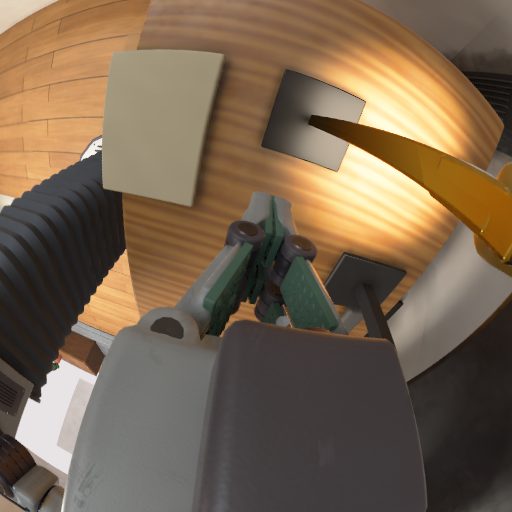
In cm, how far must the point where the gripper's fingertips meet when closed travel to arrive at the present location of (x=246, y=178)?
21.9

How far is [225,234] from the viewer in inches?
15.35

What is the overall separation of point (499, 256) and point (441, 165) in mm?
36

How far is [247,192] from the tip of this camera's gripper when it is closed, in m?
0.223

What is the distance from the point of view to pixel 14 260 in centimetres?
26.1

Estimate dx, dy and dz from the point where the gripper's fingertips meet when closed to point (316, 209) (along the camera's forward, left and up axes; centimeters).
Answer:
(21.5, -9.7, 6.8)

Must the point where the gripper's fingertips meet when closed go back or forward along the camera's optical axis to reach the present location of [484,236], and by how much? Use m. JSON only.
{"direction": "back", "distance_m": 0.101}

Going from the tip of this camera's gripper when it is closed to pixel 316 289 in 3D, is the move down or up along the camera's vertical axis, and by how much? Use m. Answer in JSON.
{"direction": "down", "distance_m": 0.021}

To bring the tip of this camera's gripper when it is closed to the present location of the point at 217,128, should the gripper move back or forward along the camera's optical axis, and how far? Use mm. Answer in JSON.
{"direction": "forward", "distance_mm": 142}

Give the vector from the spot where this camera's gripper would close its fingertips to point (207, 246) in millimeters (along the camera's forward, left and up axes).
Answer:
(272, 94, 9)

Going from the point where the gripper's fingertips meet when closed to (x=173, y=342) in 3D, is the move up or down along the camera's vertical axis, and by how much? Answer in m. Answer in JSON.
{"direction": "down", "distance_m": 0.028}

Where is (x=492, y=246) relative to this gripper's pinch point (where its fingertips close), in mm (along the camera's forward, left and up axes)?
(-104, -55, -7)

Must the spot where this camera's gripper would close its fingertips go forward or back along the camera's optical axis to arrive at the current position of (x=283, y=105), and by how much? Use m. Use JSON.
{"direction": "forward", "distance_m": 0.109}

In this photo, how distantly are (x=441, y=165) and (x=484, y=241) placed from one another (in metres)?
0.030

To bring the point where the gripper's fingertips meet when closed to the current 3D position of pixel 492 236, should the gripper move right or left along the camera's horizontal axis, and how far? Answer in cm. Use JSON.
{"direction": "right", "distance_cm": 5.5}

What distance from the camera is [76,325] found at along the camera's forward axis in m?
2.281

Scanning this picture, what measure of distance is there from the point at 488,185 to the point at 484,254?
4.52 inches

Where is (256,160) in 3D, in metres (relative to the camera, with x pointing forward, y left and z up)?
(0.306, -0.001, 0.141)

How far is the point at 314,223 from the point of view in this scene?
0.367 metres

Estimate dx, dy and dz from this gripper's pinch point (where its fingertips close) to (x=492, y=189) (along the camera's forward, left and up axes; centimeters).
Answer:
(-10.5, -5.7, 0.8)
